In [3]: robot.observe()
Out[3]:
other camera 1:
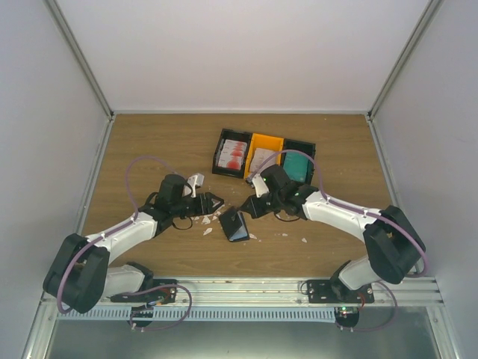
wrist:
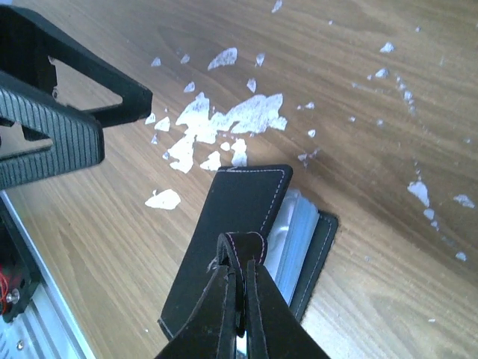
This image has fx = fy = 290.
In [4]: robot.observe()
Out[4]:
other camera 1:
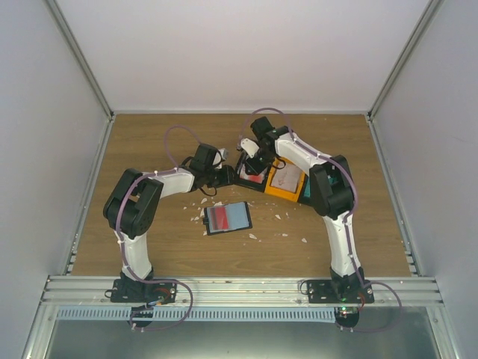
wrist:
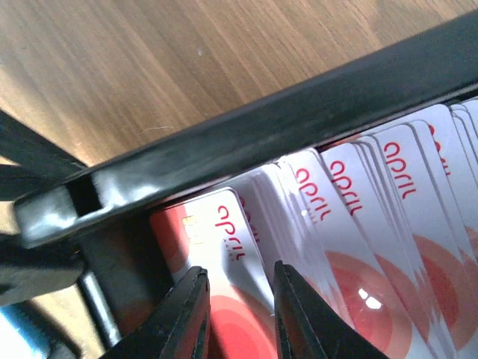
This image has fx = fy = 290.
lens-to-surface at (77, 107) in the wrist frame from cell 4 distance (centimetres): 13.7
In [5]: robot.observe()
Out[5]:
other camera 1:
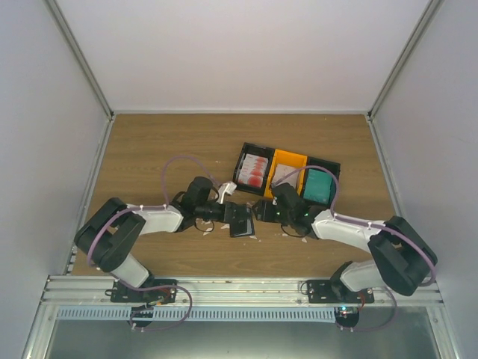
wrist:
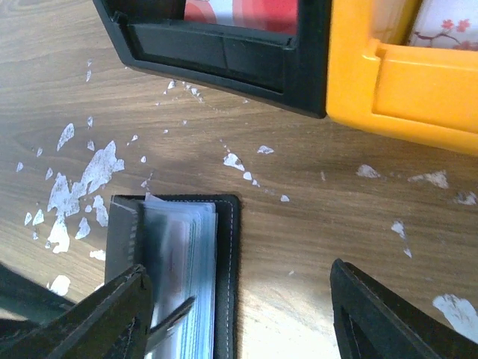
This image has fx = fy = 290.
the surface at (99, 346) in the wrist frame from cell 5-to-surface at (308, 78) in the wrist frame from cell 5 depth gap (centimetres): 2.9
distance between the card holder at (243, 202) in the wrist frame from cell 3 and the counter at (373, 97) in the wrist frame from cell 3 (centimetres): 9.6
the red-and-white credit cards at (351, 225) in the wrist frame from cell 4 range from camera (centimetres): 9.8
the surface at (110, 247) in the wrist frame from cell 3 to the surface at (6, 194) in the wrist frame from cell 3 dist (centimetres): 21.7
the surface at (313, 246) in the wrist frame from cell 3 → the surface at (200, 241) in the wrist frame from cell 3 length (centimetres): 6.7
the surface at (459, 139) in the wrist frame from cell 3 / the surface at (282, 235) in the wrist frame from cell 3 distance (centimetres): 10.1
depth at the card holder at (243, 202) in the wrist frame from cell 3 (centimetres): 16.2
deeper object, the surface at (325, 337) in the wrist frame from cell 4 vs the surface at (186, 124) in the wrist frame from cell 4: surface at (186, 124) in the wrist frame from cell 4
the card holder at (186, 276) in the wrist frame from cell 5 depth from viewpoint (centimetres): 13.7
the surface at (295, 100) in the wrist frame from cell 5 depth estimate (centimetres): 10.6
